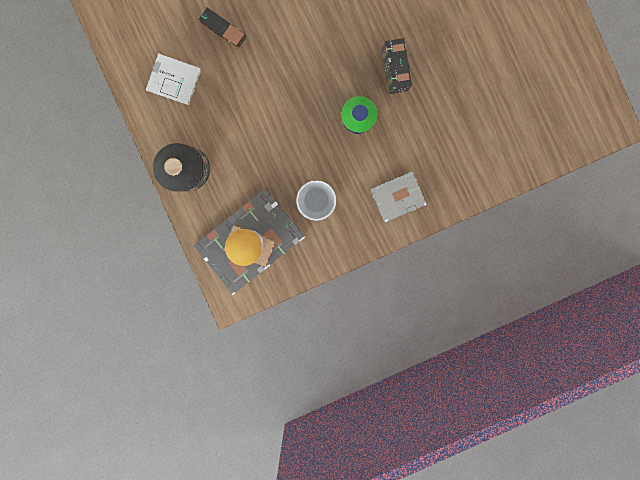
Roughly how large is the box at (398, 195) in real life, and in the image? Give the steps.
Real size ≈ 8.9 cm
Edges: (377, 205), (419, 187)
Size in pixels = √((419 - 377)² + (205 - 187)²) = 46 px
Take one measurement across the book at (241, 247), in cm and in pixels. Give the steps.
Real size ≈ 17.7 cm
Edges: (213, 270), (284, 213)
Size in pixels = √((284 - 213)² + (270 - 213)²) = 91 px
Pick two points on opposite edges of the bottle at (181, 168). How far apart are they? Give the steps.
Real size ≈ 8.5 cm
Edges: (181, 144), (181, 191)
Size in pixels = 191 - 144 = 47 px
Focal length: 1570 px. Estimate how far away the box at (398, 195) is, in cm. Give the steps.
Distance from the camera = focal length · real size / size in pixels = 1570 · 8.9 / 46 = 303.8 cm
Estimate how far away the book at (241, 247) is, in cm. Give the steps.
Distance from the camera = focal length · real size / size in pixels = 1570 · 17.7 / 91 = 305.4 cm
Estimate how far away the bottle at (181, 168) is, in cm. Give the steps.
Distance from the camera = focal length · real size / size in pixels = 1570 · 8.5 / 47 = 283.9 cm
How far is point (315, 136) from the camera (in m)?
3.070
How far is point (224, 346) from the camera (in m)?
3.713
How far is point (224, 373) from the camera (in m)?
3.715
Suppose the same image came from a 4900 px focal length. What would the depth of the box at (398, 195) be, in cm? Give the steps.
Distance from the camera = focal length · real size / size in pixels = 4900 · 8.9 / 46 = 948.0 cm
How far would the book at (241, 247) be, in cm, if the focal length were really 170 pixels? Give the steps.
Distance from the camera = focal length · real size / size in pixels = 170 · 17.7 / 91 = 33.1 cm
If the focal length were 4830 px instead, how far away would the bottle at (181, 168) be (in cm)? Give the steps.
Distance from the camera = focal length · real size / size in pixels = 4830 · 8.5 / 47 = 873.5 cm
